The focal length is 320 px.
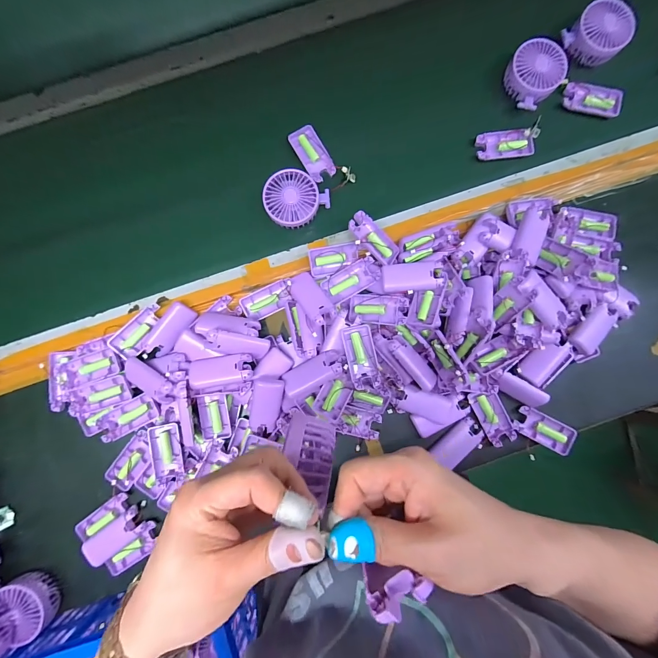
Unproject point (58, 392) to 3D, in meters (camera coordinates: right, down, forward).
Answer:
(-0.430, 0.101, 0.510)

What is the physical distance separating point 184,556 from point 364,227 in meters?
0.465

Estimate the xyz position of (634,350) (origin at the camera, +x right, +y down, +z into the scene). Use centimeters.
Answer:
(52.6, 3.7, 55.3)

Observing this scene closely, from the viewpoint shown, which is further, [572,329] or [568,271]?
[572,329]

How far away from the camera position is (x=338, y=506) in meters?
0.191

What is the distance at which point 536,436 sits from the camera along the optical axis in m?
0.517

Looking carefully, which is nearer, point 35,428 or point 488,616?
point 488,616

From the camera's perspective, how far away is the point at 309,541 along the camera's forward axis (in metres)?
0.172

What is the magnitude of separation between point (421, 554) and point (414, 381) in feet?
1.132

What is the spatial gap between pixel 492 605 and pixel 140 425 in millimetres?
503

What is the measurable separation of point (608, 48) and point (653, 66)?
0.116m

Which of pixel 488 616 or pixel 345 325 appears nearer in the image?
pixel 488 616

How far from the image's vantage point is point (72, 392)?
0.498m

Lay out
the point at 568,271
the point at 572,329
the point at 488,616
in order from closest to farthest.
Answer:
the point at 488,616, the point at 568,271, the point at 572,329

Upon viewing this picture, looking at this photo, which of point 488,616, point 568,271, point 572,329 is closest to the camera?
point 488,616

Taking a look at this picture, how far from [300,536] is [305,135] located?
56.7 centimetres

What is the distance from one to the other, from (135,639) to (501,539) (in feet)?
0.656

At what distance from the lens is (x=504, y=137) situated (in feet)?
1.755

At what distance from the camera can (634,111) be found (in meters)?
0.564

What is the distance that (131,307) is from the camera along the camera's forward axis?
0.527 metres

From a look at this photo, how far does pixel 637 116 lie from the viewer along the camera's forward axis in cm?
56.5

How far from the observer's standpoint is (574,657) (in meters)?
0.177

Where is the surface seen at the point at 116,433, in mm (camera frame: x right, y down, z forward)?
(-332, 163, 502)
